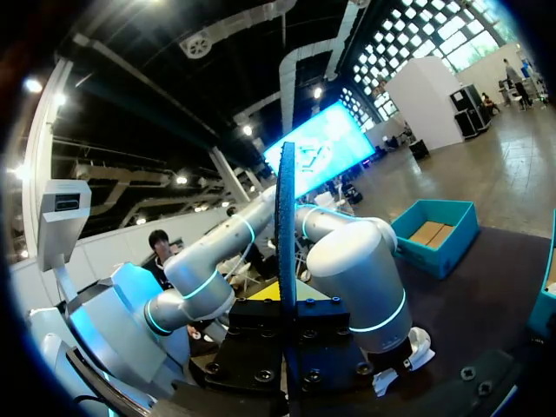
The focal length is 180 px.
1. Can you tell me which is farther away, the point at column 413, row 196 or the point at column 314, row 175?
the point at column 413, row 196
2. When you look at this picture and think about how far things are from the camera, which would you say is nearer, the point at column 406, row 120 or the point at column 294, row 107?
the point at column 406, row 120
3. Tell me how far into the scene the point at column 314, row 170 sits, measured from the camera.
1.83 metres
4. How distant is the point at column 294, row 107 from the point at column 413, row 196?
5.79 metres
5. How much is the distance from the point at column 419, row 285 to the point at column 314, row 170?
1.51 metres
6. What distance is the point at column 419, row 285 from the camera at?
0.51 metres
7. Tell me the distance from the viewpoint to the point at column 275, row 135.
7.25 metres
